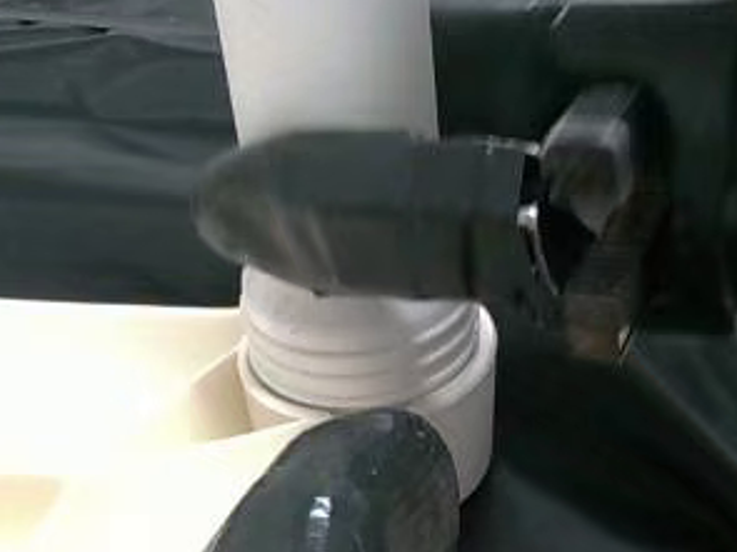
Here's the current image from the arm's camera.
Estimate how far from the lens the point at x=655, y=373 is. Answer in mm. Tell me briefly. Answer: The point at x=655, y=373 is at a depth of 234 mm.
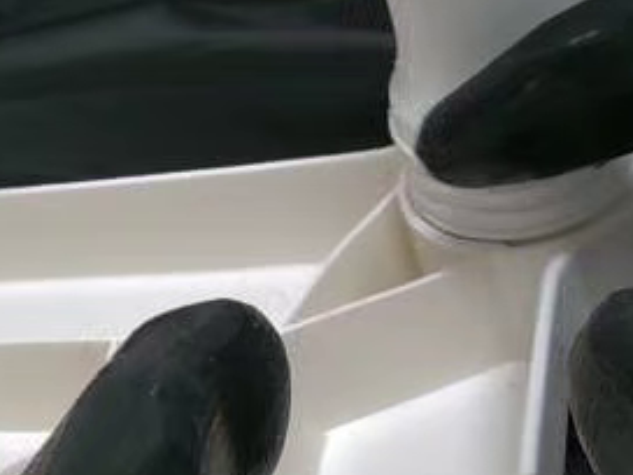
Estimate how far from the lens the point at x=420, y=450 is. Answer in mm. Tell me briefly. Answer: The point at x=420, y=450 is at a depth of 174 mm.
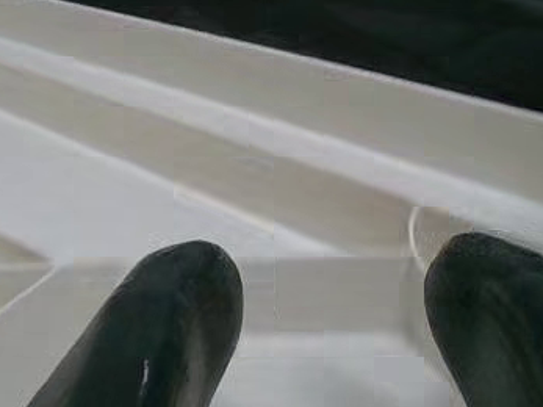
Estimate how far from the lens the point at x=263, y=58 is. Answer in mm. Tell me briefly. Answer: The point at x=263, y=58 is at a depth of 229 mm.
